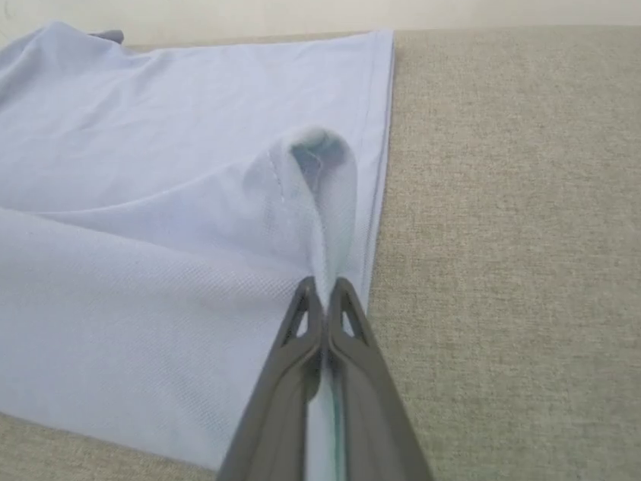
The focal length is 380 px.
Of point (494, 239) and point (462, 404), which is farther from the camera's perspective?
point (494, 239)

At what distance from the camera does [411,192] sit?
0.633 feet

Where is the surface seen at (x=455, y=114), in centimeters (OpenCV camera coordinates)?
(8.2, -7.6, 22.6)

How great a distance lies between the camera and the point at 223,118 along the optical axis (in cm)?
24.6

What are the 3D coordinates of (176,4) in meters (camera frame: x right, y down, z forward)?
(-0.171, -0.280, 0.443)

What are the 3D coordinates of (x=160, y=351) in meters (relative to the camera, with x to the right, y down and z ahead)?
(-0.060, 0.042, 0.142)

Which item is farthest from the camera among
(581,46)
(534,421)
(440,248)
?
(581,46)

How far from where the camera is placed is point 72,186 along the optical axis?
0.22 metres

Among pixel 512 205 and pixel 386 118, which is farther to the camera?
pixel 386 118

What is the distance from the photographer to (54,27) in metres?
0.31

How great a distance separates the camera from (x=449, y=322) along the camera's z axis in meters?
0.15

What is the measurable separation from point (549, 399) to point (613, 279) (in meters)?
0.06

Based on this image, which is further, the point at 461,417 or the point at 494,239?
the point at 494,239

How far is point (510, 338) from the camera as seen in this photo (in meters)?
0.15

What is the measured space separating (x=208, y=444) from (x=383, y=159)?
156 millimetres

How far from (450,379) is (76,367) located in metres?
0.15

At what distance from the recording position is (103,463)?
141 mm

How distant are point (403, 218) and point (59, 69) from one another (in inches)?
12.15

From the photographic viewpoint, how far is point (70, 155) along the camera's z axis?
9.26 inches

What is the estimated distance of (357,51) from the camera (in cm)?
27.4

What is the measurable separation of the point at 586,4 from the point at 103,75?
0.47 meters

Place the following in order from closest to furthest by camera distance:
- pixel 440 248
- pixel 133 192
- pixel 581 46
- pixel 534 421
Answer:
pixel 534 421
pixel 440 248
pixel 133 192
pixel 581 46

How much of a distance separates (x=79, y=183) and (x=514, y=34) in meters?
0.32
